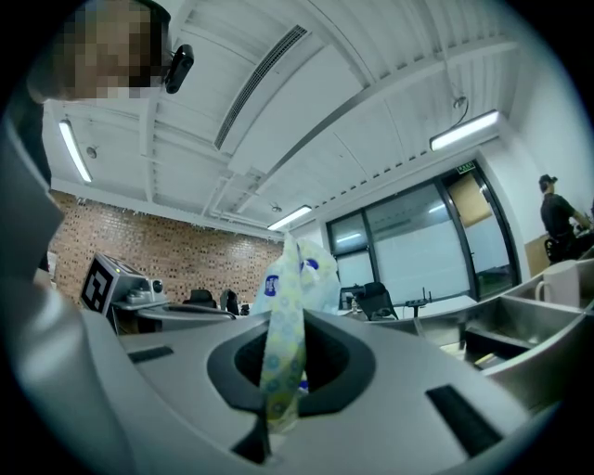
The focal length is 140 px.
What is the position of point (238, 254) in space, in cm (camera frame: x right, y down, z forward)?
(-143.7, 41.2, 333.8)

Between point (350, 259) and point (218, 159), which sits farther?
point (350, 259)

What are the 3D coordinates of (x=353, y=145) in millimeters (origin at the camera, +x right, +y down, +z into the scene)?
(858, -1395, 1798)

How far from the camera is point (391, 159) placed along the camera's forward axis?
1986 millimetres

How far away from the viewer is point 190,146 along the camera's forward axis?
135.0 cm

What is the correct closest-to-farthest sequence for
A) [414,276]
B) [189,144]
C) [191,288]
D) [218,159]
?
[189,144]
[218,159]
[414,276]
[191,288]

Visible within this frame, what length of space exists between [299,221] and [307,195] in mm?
1058

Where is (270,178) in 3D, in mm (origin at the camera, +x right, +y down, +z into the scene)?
(-384, -904, 2019)

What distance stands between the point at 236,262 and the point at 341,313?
2.608 m

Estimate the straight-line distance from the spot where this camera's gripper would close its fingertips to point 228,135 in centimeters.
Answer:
168.2

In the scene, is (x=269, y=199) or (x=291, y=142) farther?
(x=269, y=199)

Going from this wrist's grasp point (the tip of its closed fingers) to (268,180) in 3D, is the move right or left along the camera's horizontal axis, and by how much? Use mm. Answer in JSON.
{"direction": "left", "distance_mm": 414}

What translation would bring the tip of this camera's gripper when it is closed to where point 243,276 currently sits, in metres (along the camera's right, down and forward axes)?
(-1.276, 0.879, 3.170)

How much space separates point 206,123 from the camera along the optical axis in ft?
3.995

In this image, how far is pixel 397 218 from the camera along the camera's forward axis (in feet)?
7.947

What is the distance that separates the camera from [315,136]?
1368 millimetres

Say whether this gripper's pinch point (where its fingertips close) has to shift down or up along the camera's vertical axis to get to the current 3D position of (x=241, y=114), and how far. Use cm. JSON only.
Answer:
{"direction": "up", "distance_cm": 119.9}

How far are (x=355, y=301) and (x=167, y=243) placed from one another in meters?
3.577

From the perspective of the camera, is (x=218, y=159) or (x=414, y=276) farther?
(x=414, y=276)

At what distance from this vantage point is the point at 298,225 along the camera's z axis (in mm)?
3914

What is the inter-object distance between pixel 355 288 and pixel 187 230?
3807 millimetres

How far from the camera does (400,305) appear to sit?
80.86 inches

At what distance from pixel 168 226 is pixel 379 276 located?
14.723 ft

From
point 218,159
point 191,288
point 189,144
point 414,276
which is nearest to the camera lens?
point 189,144

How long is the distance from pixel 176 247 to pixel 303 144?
306.1 cm

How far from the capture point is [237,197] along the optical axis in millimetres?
2732

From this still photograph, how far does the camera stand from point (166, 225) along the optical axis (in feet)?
7.817
